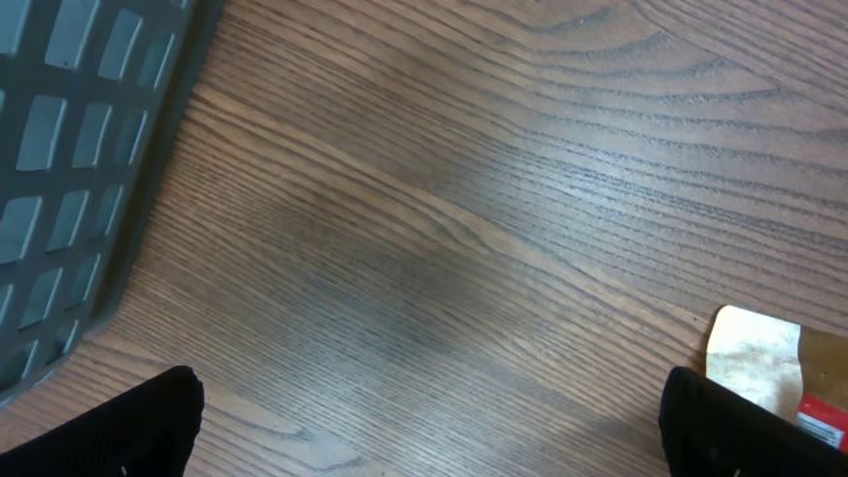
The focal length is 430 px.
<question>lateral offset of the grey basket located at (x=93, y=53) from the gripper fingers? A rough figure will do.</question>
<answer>116mm left</answer>
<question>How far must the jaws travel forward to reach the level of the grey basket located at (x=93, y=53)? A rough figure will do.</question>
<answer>92mm</answer>
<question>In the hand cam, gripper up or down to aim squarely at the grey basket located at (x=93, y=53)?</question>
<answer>up</answer>
